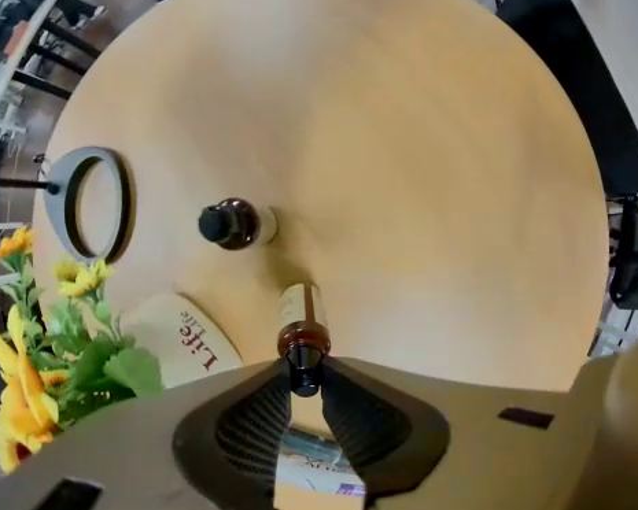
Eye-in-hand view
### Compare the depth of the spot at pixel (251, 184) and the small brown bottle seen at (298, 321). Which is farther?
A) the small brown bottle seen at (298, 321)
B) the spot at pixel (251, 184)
B

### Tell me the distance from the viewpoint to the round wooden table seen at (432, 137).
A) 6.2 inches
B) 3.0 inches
A

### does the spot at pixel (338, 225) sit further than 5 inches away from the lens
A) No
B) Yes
B

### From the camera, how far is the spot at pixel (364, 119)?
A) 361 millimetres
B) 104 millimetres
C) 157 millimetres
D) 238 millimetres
C

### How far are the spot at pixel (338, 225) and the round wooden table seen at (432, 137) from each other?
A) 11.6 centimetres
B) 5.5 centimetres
A

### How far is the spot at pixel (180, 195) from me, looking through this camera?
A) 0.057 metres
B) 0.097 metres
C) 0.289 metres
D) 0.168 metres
D

